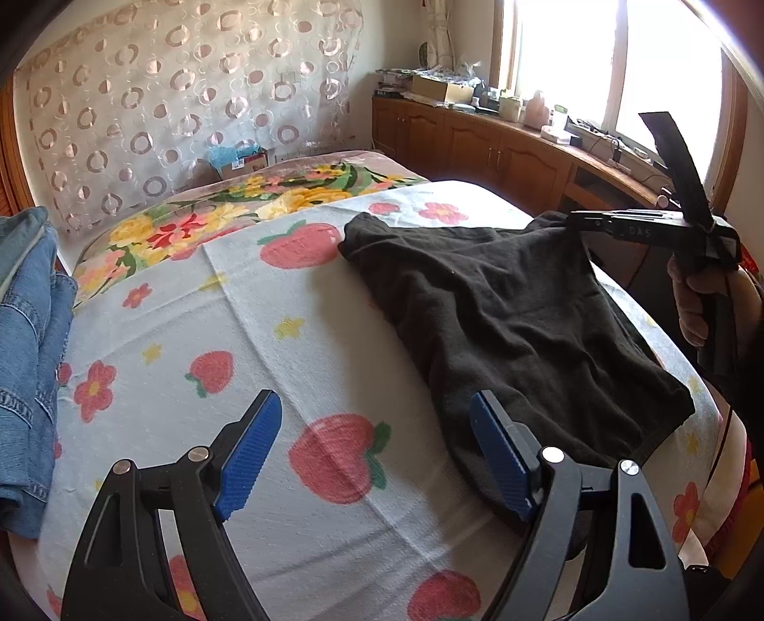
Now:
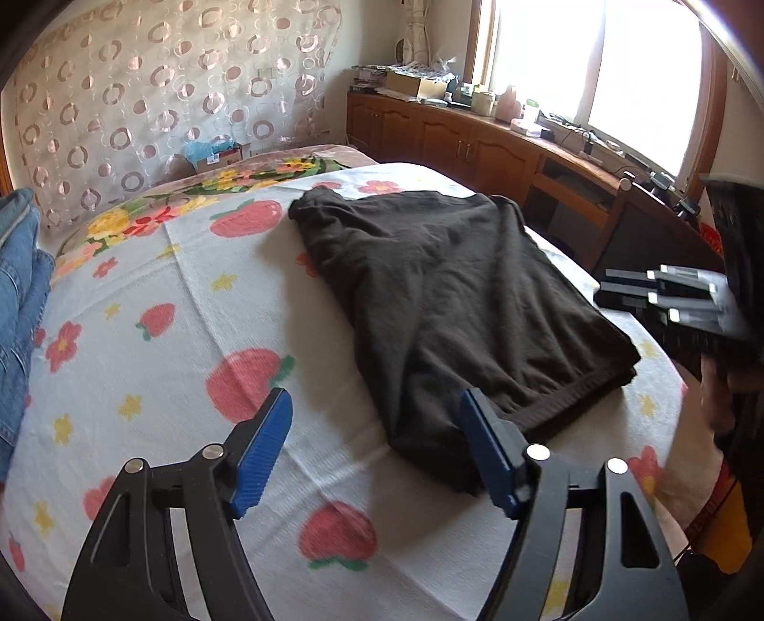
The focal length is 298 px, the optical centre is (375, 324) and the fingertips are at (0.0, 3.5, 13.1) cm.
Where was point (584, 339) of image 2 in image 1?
[650, 394]
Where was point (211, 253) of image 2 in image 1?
[267, 288]
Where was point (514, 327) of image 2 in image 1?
[584, 382]
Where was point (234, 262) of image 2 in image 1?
[297, 302]
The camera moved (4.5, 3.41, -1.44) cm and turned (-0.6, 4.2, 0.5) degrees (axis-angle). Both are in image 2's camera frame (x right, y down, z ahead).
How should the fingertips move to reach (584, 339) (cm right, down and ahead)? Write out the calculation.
Match in image 1: (650, 394)
Lens distortion: too large to triangulate
Depth ≈ 18.7 cm
Right of the camera ≈ 16.1 cm
Down from the camera ≈ 1.2 cm
From the fingertips = (right, down, depth) - fingertips = (16.1, 1.2, 18.7) - (0.0, 3.5, 13.1) = (16.1, -2.3, 5.6) cm
Between the fingers? no
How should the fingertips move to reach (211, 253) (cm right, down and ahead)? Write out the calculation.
Match in image 1: (267, 288)
Lens distortion: too large to triangulate
Depth ≈ 23.7 cm
Right of the camera ≈ -14.9 cm
Down from the camera ≈ -6.4 cm
From the fingertips = (right, down, depth) - fingertips = (-14.9, -6.4, 23.7) - (0.0, 3.5, 13.1) = (-14.9, -9.9, 10.6) cm
Between the fingers? no
